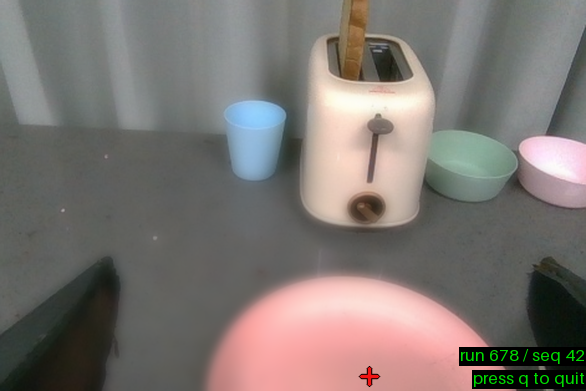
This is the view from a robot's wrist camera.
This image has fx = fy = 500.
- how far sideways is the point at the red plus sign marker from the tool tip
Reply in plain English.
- 66 mm to the right, roughly.
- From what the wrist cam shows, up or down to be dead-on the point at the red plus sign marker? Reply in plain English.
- I'd say down.
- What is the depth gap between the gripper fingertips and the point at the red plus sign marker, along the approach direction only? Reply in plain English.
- The point at the red plus sign marker is 188 mm ahead.
